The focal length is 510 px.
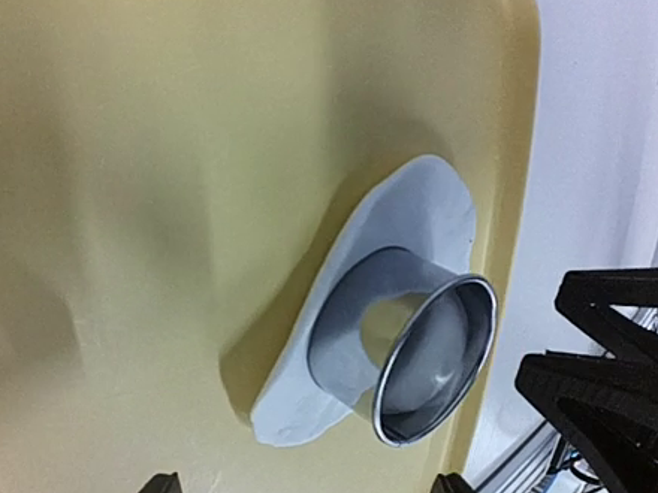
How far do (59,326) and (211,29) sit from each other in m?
0.076

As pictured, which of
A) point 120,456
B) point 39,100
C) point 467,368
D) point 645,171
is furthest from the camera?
point 645,171

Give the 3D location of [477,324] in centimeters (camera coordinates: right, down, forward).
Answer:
(5.2, 2.7, 17.1)

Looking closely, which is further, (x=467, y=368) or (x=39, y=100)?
(x=467, y=368)

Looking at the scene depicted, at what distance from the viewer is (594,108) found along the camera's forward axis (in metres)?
0.273

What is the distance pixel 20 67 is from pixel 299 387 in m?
0.118

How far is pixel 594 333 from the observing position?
0.163 m

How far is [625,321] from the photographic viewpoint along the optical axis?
16.0cm

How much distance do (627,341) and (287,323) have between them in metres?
0.119

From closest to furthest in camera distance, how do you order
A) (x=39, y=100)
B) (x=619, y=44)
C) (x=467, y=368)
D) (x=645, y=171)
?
1. (x=39, y=100)
2. (x=467, y=368)
3. (x=619, y=44)
4. (x=645, y=171)

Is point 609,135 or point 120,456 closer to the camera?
point 120,456

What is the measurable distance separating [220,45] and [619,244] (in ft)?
1.338

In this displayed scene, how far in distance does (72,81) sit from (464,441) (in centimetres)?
26.2

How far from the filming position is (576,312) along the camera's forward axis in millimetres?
164

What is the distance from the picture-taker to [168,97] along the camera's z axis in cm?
10.5

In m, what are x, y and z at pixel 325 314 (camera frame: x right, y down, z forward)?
(-0.001, 0.020, 0.152)

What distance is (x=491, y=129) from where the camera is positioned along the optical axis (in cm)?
19.4

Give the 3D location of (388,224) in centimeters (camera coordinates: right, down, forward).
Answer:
(1.9, -0.7, 16.1)

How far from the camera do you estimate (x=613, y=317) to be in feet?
0.524

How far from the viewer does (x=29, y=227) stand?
0.093 meters

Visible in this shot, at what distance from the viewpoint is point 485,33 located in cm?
17.2

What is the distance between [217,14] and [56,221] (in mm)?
58
